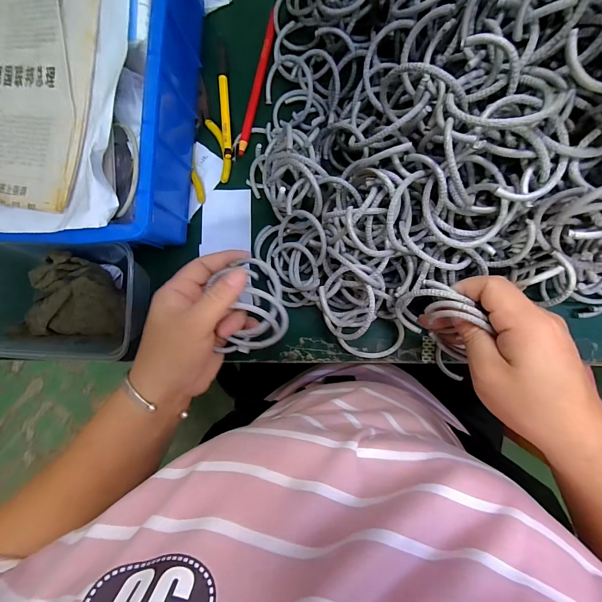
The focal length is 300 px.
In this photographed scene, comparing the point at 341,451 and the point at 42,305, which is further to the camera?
the point at 42,305

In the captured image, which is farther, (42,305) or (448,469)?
(42,305)

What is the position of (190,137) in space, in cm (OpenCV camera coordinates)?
(-11.5, -17.1, 31.4)

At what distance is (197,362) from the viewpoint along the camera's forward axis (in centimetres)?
22.4

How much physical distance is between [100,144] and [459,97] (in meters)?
0.26

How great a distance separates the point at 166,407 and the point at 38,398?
1424 mm

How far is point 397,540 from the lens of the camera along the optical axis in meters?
0.15

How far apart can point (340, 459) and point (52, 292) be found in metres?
0.29

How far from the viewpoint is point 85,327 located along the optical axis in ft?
0.95

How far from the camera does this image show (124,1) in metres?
0.23

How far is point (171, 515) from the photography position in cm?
16.1

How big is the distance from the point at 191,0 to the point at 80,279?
0.28 metres

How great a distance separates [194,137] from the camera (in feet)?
1.05

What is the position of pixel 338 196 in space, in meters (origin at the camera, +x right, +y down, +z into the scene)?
(0.033, -0.093, 0.268)

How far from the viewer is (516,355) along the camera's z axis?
0.596 ft

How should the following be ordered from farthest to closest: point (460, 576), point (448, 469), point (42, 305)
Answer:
point (42, 305) > point (448, 469) > point (460, 576)

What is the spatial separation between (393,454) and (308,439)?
57mm

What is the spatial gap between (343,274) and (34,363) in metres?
1.48

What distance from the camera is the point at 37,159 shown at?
0.23m

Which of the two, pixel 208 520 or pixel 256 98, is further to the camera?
pixel 256 98

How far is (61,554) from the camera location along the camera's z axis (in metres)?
0.16

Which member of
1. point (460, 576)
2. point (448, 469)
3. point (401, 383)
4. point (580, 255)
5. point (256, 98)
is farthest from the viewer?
point (401, 383)

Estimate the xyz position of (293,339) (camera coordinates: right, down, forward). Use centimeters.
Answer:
(-0.8, 4.1, 31.5)
